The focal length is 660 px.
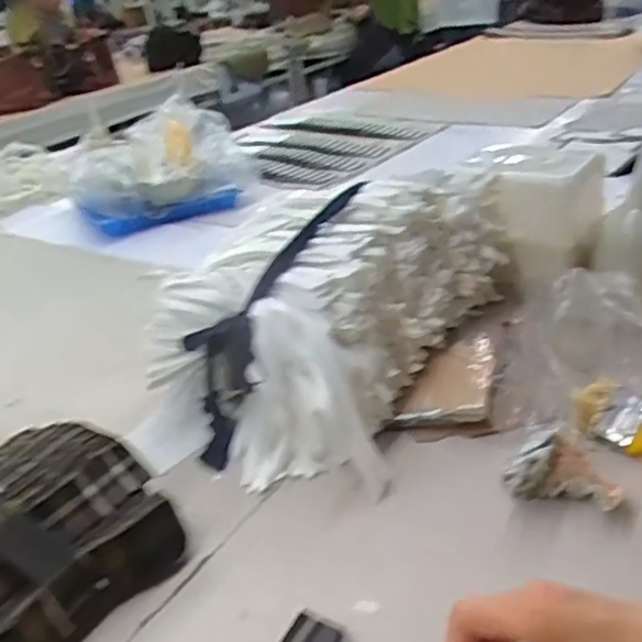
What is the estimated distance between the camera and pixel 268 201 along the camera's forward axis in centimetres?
130.6

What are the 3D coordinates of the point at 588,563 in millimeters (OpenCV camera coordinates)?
(190, 172, 466)

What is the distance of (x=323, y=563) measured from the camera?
472 mm

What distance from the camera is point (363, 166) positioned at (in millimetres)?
1501

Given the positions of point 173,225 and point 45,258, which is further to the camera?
point 173,225

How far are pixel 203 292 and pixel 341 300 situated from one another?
141 millimetres

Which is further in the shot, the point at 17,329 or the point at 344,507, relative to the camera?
the point at 17,329

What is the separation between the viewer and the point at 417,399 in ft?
2.00

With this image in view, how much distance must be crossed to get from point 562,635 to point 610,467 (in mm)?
241

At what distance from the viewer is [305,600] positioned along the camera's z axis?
0.45 metres

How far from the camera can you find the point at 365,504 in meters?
0.53

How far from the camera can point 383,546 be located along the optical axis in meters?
0.49

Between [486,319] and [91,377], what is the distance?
42.7 centimetres

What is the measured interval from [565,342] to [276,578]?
0.37 meters

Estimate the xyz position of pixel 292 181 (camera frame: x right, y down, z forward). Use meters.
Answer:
(-0.058, -0.287, 1.356)

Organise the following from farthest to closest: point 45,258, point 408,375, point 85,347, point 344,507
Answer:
point 45,258 > point 85,347 > point 408,375 > point 344,507

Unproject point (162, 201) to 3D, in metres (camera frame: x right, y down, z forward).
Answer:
(-0.290, -0.218, 1.198)

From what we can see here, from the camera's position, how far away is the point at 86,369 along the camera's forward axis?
70.5 centimetres

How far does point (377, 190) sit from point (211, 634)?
0.45 m

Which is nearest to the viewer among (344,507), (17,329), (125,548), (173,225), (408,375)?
(125,548)

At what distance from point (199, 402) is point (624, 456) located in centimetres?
38.2

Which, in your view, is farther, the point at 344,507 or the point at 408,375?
the point at 408,375

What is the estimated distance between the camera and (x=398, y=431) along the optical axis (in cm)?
59.7
